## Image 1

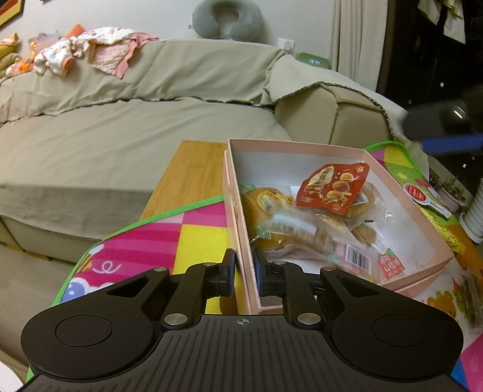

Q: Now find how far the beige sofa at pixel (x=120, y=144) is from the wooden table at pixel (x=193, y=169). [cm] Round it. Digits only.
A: 30
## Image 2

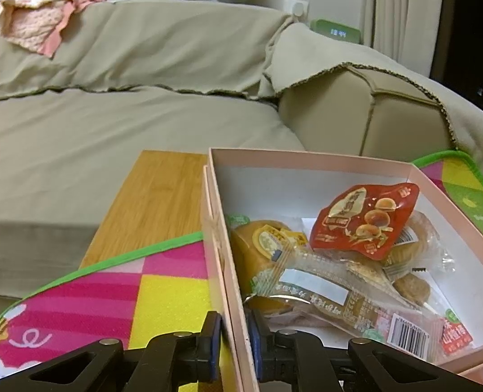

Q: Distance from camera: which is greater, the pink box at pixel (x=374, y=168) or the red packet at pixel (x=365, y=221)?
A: pink box
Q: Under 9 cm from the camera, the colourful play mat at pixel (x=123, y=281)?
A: No
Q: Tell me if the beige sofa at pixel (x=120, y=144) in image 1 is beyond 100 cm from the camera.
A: No
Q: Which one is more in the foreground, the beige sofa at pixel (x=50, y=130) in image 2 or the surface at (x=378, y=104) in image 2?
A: surface at (x=378, y=104) in image 2
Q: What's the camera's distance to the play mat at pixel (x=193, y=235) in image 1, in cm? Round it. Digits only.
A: 21
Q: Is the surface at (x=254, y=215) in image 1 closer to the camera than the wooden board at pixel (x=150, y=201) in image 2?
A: Yes
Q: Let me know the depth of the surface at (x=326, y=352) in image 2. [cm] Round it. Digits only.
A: 8
